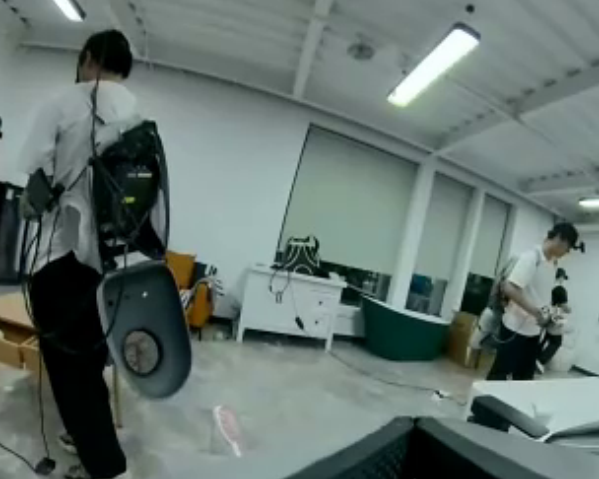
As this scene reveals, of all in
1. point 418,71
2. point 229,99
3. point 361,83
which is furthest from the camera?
point 229,99

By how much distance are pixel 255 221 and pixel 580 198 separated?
15.316 feet

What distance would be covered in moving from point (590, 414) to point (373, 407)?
151.3cm

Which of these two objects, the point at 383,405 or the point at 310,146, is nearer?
the point at 383,405

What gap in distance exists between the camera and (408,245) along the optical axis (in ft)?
12.604

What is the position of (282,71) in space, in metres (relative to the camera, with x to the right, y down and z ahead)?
(-0.278, -1.895, 3.348)

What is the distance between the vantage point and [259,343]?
3.083 metres

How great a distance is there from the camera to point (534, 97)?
1.981 m

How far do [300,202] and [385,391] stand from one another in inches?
95.20

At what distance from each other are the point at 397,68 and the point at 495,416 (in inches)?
120.02

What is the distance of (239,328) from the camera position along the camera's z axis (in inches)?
119.82

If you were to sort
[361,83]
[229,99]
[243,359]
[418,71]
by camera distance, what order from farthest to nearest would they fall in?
[229,99] > [361,83] > [243,359] > [418,71]

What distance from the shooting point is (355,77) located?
2.999 meters

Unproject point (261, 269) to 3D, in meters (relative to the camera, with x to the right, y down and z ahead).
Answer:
(-0.382, 0.287, 3.056)

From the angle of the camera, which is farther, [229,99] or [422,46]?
[229,99]

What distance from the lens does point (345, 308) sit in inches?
142.52

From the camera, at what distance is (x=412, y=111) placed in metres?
3.265

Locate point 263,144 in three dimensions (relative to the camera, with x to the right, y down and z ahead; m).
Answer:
(-0.460, -1.120, 3.679)

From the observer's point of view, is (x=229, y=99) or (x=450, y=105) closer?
(x=450, y=105)

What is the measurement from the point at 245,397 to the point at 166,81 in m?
3.490

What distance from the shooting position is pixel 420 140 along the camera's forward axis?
3.603 meters

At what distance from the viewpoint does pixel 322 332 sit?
124.95 inches

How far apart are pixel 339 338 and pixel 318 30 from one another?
10.787 feet
